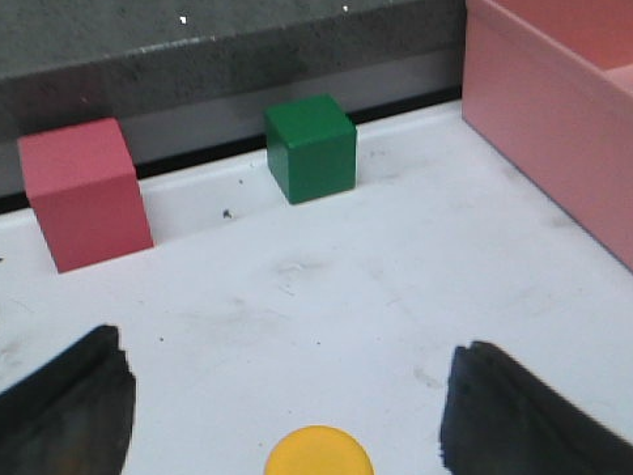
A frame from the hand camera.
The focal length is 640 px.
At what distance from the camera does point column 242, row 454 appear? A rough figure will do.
303 millimeters.
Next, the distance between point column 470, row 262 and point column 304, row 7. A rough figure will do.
209 millimeters.
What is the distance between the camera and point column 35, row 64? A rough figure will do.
384 millimeters.
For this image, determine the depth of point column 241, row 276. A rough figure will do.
388 millimeters.
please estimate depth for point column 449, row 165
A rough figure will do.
467 millimeters.
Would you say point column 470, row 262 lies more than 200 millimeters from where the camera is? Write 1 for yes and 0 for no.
1
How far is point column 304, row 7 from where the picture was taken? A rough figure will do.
445 millimeters.
